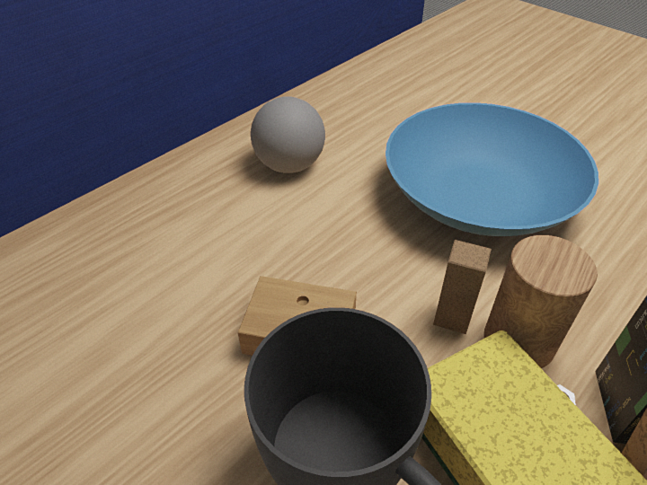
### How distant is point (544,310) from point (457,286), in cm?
~5.4 centimetres

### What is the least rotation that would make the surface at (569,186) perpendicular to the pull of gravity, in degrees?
~47 deg

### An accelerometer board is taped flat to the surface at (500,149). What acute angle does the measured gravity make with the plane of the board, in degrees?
~53 deg

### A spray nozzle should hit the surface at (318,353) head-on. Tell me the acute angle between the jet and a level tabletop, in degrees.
~5 deg

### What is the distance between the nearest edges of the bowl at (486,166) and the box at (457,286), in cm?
~4.5 centimetres

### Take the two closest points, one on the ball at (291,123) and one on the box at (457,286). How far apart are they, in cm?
~16.7 centimetres

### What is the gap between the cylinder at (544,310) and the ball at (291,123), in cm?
~19.9 centimetres

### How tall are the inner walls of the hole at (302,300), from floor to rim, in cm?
~0.5 centimetres

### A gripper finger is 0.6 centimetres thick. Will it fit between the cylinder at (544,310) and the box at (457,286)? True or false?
true

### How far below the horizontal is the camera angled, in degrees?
~46 deg

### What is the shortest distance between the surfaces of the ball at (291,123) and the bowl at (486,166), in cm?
~5.6 centimetres

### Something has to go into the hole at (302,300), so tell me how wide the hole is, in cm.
~0.8 centimetres

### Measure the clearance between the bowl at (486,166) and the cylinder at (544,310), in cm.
~4.2 centimetres

